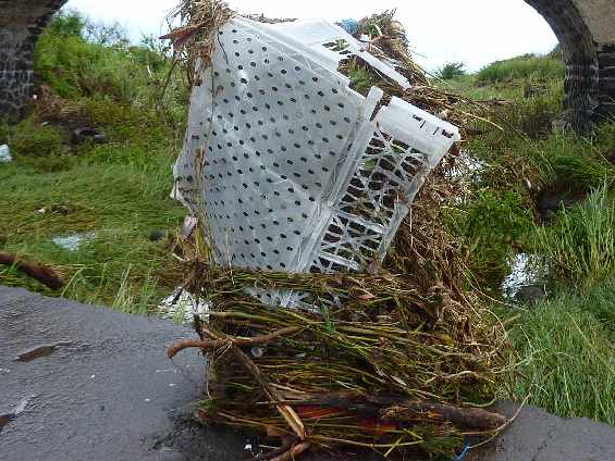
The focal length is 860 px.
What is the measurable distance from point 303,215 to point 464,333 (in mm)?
396

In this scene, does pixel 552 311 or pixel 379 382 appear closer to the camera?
pixel 379 382

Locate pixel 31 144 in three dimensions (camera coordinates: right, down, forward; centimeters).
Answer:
(-330, -103, 1034)

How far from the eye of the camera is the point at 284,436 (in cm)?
163

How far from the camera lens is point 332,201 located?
61.6 inches

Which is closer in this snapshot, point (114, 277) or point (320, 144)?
point (320, 144)

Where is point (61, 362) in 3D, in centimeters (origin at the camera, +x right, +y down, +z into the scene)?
(-63, 34, 221)

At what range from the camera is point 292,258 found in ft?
5.20

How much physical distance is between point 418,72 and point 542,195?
6406 mm

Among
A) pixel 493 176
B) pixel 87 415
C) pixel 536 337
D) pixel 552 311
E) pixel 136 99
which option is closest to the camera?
pixel 87 415

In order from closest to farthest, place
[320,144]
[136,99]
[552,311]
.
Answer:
[320,144], [552,311], [136,99]

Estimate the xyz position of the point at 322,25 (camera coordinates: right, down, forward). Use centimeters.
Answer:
(3, -38, 159)

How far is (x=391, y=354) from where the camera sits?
61.4 inches

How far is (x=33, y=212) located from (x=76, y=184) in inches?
49.6

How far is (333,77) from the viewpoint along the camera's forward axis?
4.98 ft

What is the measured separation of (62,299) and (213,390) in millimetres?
1191

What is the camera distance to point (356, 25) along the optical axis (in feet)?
5.92

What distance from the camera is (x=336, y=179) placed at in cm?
156

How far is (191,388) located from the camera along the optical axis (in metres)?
2.01

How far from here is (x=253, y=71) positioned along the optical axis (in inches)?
62.5

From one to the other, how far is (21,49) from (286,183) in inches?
428

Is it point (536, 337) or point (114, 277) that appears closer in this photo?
point (536, 337)

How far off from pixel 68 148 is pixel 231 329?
9269 mm
